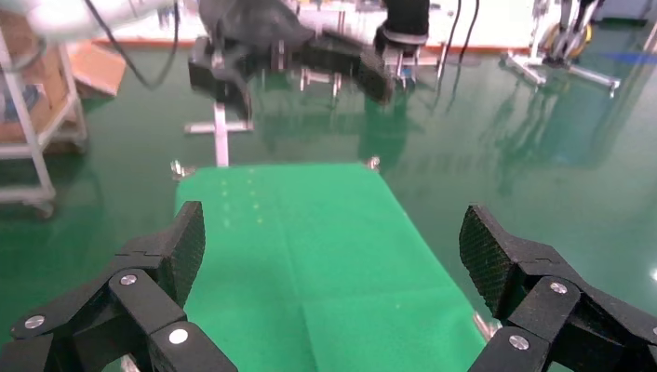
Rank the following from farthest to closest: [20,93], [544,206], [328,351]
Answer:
[544,206] > [20,93] > [328,351]

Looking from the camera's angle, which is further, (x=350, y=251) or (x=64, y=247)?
(x=64, y=247)

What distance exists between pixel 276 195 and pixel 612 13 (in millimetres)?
6281

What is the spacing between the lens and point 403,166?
2730mm

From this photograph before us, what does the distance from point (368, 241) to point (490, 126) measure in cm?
272.5

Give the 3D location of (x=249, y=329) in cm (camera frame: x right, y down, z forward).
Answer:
(-14.4, 26.3, 73.0)

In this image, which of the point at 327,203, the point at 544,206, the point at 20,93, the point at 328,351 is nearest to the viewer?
the point at 328,351

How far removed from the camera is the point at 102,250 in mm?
1774

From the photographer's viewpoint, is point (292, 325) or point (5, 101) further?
point (5, 101)

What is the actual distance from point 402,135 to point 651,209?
157.6 centimetres

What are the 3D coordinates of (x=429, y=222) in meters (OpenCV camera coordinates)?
(0.542, 0.199, 2.214)

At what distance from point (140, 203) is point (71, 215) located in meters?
0.333

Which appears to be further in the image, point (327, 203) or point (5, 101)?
point (5, 101)

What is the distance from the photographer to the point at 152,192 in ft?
7.135

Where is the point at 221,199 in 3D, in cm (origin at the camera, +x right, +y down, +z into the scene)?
(-29.0, 3.7, 108.2)

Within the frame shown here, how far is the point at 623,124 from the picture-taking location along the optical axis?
3426mm

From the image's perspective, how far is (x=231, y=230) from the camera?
0.972 metres

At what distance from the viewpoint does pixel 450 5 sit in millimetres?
4614

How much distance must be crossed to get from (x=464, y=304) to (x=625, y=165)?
9.066ft

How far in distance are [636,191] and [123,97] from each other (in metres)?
3.802

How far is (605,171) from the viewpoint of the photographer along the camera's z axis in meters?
2.775

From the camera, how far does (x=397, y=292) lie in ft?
2.668

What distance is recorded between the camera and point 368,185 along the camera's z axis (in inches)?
45.16
